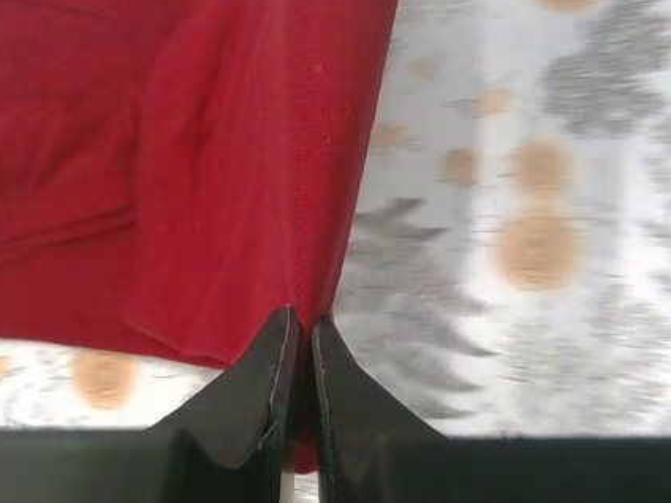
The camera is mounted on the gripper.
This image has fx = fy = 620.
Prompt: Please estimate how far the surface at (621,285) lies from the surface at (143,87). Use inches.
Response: 10.6 inches

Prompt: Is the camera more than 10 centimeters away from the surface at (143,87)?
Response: yep

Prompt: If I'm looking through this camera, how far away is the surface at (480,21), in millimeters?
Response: 332 millimeters

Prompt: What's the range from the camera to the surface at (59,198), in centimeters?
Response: 33.9 centimeters

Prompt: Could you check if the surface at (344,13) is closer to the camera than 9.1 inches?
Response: yep

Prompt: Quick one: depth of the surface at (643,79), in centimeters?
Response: 31.6 centimeters

